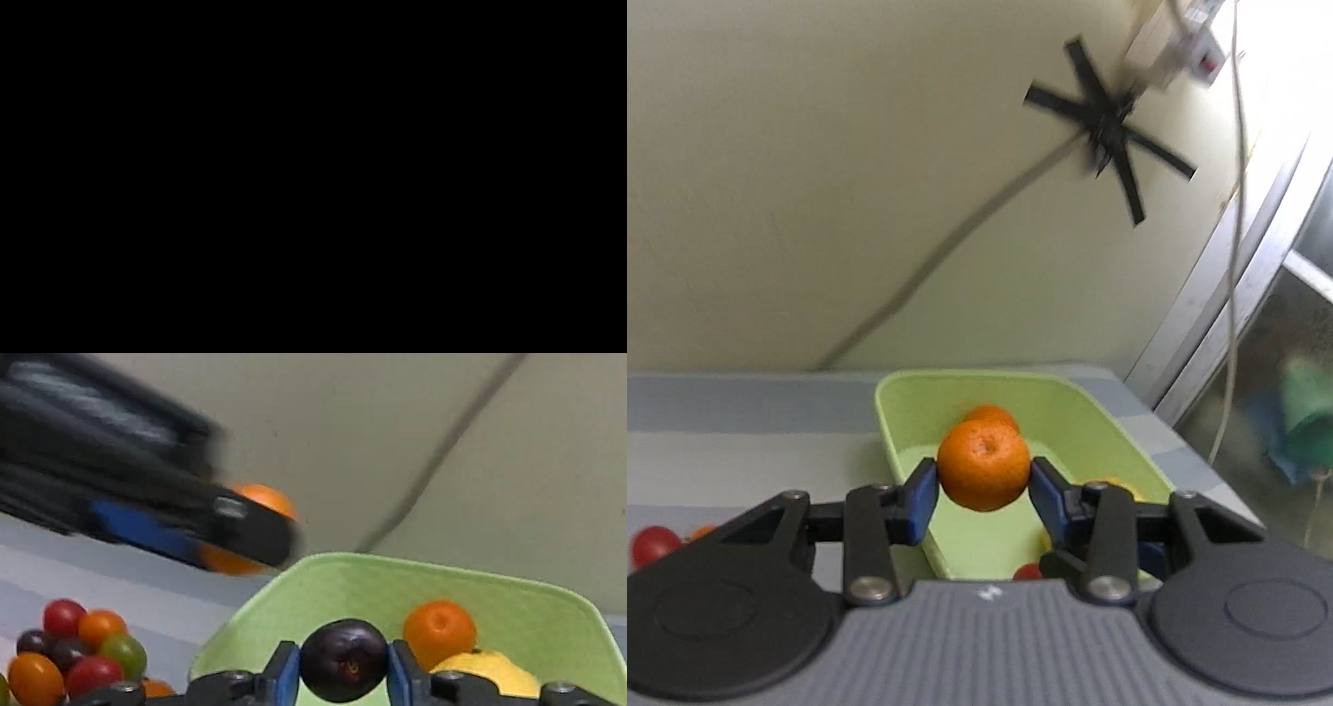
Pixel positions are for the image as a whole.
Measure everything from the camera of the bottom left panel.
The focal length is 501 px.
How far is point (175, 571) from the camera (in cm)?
41.1
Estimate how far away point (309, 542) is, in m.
0.408
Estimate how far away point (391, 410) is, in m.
0.361
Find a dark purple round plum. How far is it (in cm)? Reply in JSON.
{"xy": [345, 659], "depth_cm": 12.9}
